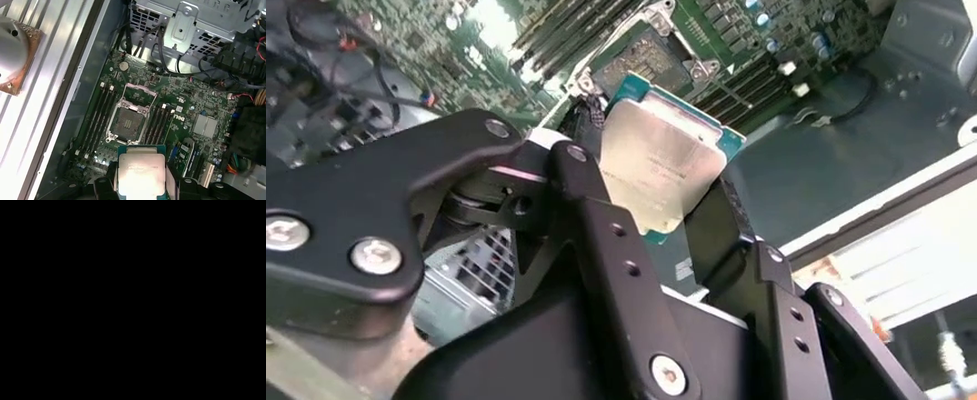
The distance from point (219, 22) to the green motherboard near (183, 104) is 167 millimetres.
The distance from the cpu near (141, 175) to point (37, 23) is 408 millimetres.
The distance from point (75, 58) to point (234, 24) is 274 millimetres.
